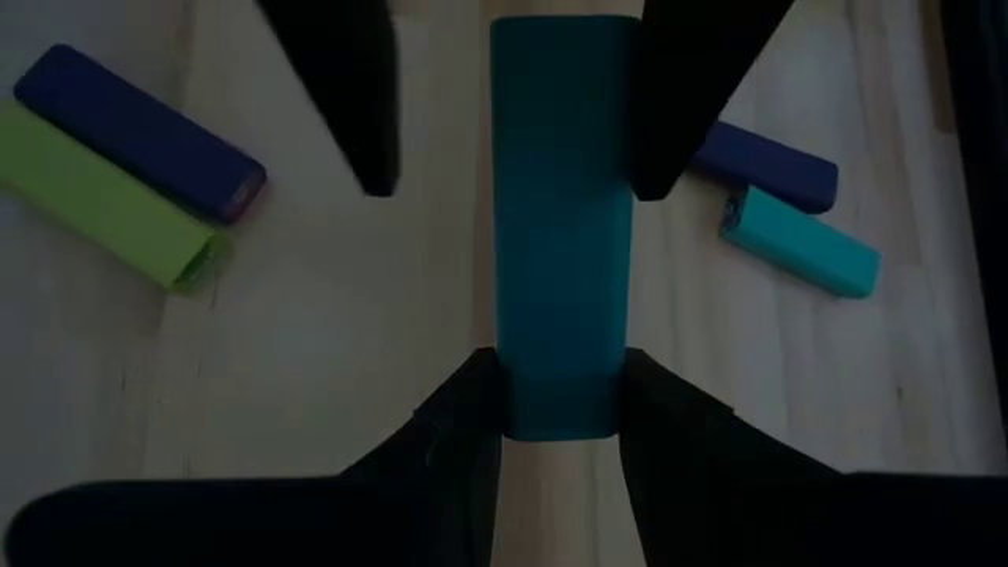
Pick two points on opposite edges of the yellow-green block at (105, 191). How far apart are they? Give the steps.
Actual span ≈ 2.4 cm
Opposite edges: (79, 232), (120, 169)
Apparent span = √((120 − 79)² + (232 − 169)²) = 75 px
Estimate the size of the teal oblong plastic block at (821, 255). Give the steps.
Actual span ≈ 7.8 cm
Opposite edges: (727, 206), (875, 283)
Apparent span = √((875 − 727)² + (283 − 206)²) = 167 px
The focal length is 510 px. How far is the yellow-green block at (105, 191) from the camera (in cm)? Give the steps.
Depth = focal length × actual span / apparent span = 510 × 2.4 / 75 = 16.3 cm
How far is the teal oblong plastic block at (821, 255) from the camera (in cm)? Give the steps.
Depth = focal length × actual span / apparent span = 510 × 7.8 / 167 = 23.8 cm
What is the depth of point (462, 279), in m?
0.203
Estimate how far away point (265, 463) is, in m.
0.176
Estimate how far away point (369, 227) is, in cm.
19.8
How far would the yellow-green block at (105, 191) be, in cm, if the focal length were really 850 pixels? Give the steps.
Depth = focal length × actual span / apparent span = 850 × 2.4 / 75 = 27.2 cm
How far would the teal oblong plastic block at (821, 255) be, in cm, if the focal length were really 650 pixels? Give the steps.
Depth = focal length × actual span / apparent span = 650 × 7.8 / 167 = 30.4 cm
